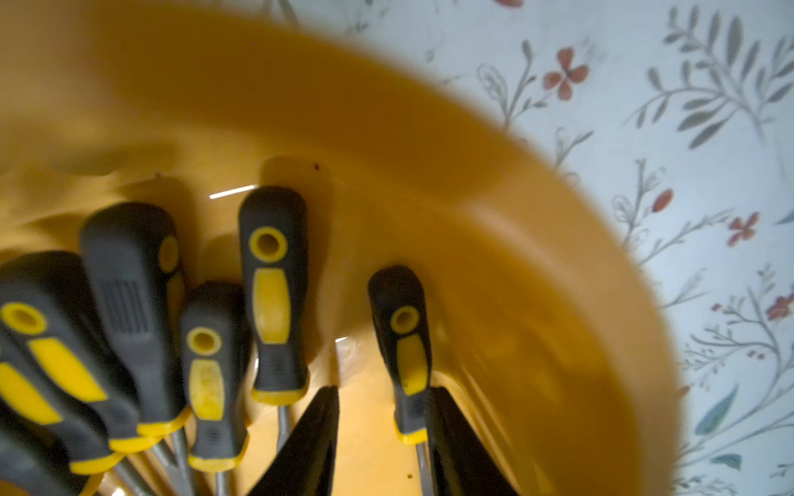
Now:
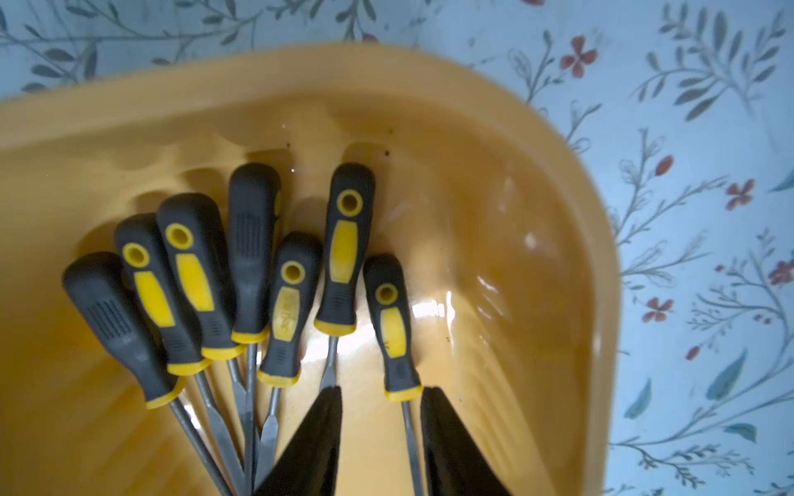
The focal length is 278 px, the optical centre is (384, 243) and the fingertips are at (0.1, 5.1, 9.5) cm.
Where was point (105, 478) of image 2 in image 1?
out of view
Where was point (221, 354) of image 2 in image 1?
[135, 445]
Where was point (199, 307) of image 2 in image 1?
[86, 398]
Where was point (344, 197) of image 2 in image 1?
[259, 238]
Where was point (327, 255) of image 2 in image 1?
[251, 311]
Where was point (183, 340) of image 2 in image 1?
[81, 434]
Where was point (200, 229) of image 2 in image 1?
[55, 304]
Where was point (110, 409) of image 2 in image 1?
out of view
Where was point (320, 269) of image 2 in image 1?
[247, 327]
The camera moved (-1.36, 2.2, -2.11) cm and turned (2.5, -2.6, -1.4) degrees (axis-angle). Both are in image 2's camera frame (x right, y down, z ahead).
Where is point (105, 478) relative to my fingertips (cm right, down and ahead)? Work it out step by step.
Same point in image 1: out of view, so can't triangulate
Depth ≈ 10.4 cm
Right of the camera ≈ -10.4 cm
Down from the camera ≈ 8.2 cm
From the fingertips = (right, down, depth) − fingertips = (-10.4, 8.2, 10.4) − (0.1, 5.1, 9.5) = (-10.5, 3.1, 0.9) cm
If I closed now, would that point be between the fingertips? no
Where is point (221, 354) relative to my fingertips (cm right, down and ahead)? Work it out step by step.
Same point in image 1: (135, 445)
Lens distortion: small
Without the rotation = (135, 445) rotated by (-2.5, 2.6, 1.4) degrees = (145, 450)
Parallax in y = 450 − 354 = 96 px
Pixels from centre = 450 − 243 = 207 px
Depth = (focal length × move down − pixels from centre × move ahead) / parallax = (278 × 2.2 − 207 × (-2.11)) / 96 = (611.6 − (-436.77)) / 96 = 1048.37 / 96 = 10.9 cm
Right of the camera ≈ -6.4 cm
Down from the camera ≈ 4.1 cm
From the fingertips = (right, down, depth) − fingertips = (-6.4, 4.1, 10.9) − (0.1, 5.1, 9.5) = (-6.5, -1.0, 1.4) cm
If I closed now, would that point be between the fingertips? no
